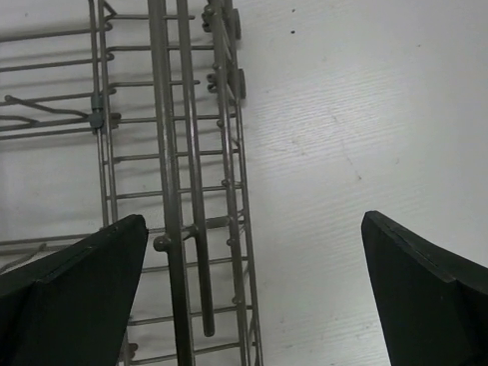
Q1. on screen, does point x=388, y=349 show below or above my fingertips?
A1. below

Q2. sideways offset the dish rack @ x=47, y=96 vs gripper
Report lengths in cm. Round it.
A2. left 19

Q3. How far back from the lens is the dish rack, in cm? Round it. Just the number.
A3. 35

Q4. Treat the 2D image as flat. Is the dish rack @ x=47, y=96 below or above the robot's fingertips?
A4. above

